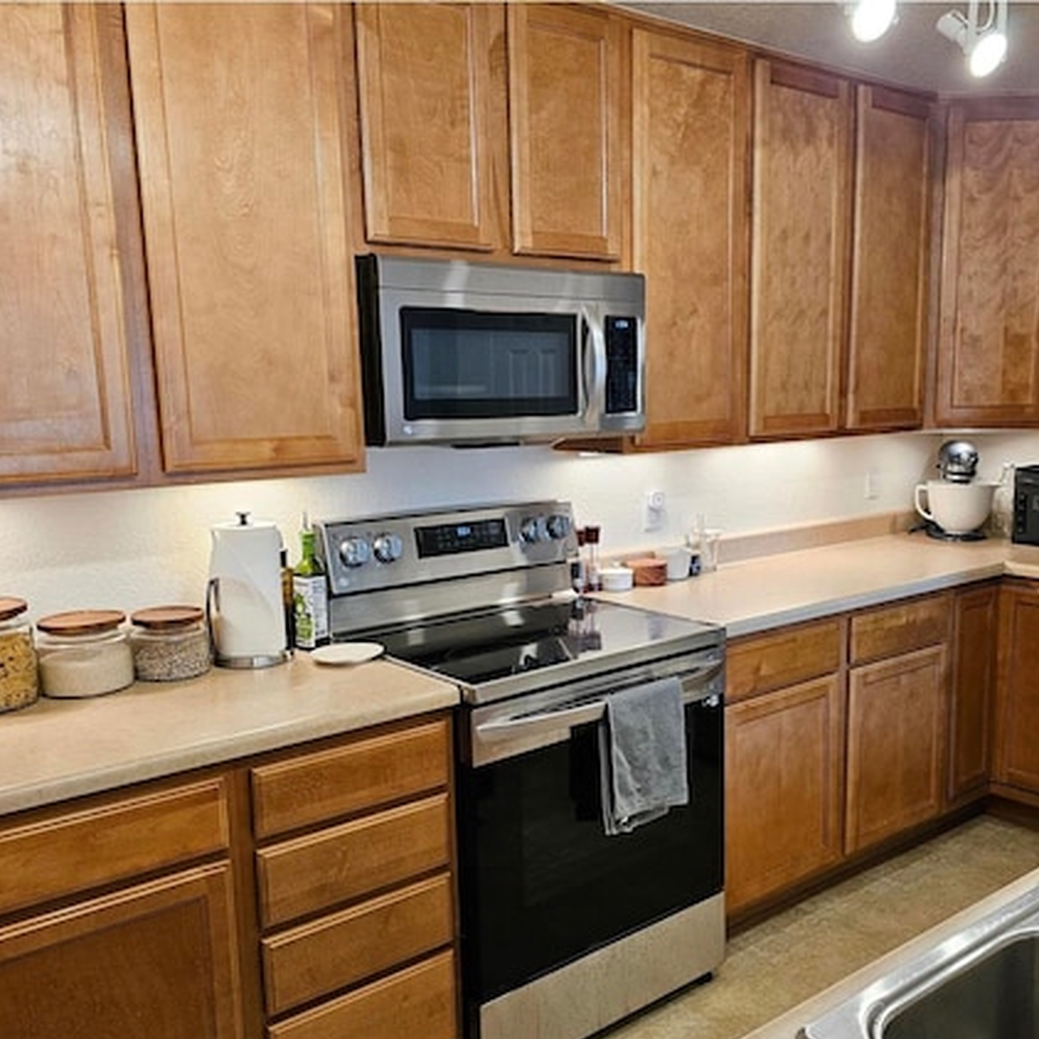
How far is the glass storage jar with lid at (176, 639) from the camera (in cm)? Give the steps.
Edge pixels: (130, 642), (210, 642)
Actual size ≈ 16.2 cm
Size in the image = 210 - 130 = 80 px
Focal length ≈ 1090 px
Depth = focal length × actual size / size in the image = 1090 × 16.2 / 80 = 220.7 cm
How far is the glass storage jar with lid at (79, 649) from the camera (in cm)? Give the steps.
Edge pixels: (37, 654), (132, 654)
Actual size ≈ 18.5 cm
Size in the image = 132 - 37 = 95 px
Depth = focal length × actual size / size in the image = 1090 × 18.5 / 95 = 212.3 cm
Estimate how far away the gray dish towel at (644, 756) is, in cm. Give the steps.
Edge pixels: (640, 685), (647, 823)
Actual size ≈ 31.0 cm
Size in the image = √((647 - 640)² + (823 - 685)²) = 138 px
Depth = focal length × actual size / size in the image = 1090 × 31.0 / 138 = 244.9 cm
